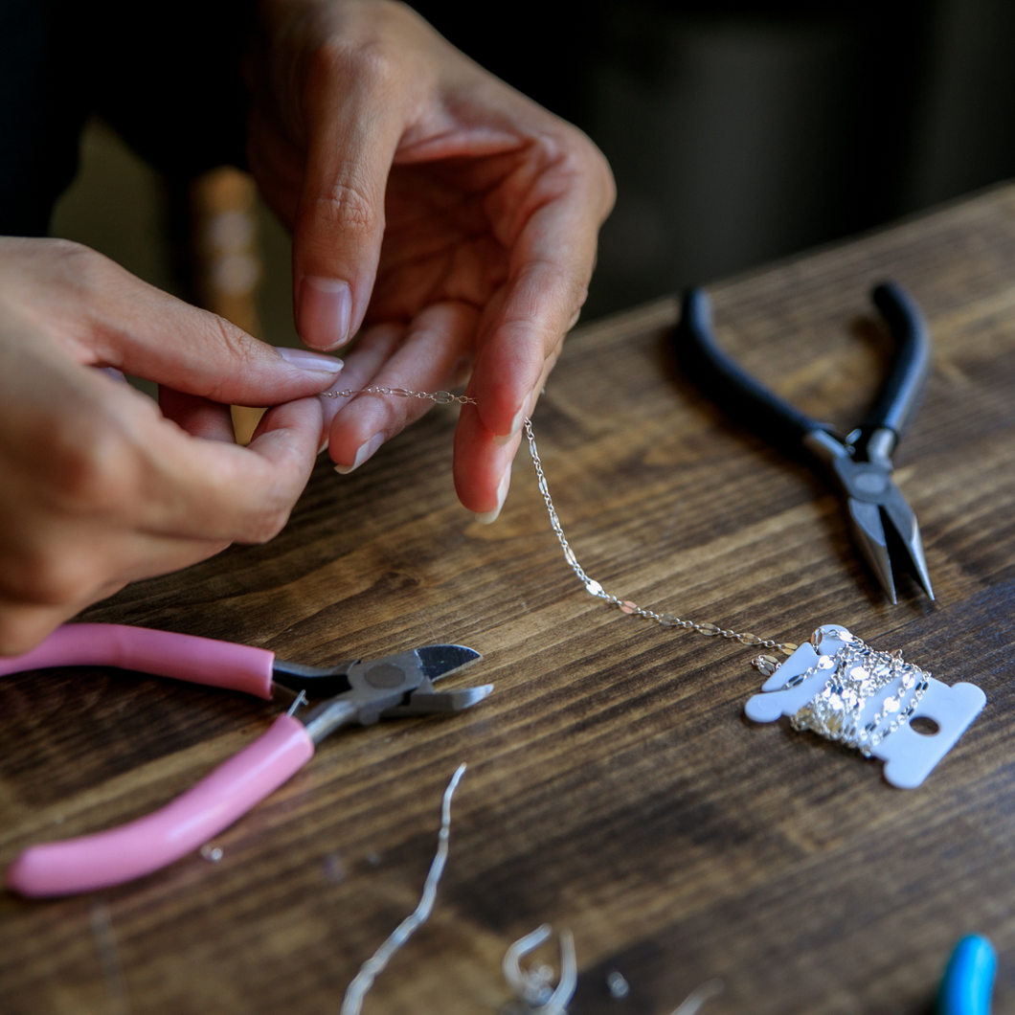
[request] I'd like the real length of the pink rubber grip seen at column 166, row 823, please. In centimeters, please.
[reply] 6.6 centimeters.
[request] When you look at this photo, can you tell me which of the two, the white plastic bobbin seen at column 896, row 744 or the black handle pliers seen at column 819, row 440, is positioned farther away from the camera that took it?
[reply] The black handle pliers.
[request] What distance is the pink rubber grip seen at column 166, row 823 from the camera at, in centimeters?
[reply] 33.1 centimeters.
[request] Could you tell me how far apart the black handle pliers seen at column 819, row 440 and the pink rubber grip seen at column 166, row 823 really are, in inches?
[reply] 8.0 inches.
